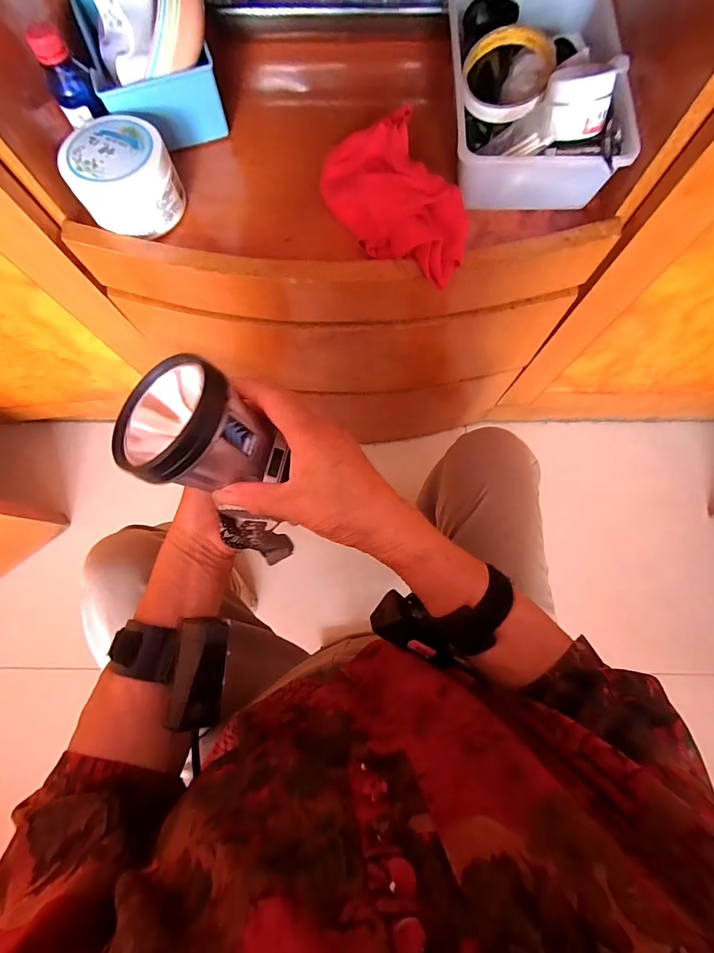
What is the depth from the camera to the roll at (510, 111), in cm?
38.9
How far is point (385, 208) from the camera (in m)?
0.36
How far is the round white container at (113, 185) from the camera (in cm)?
39.3
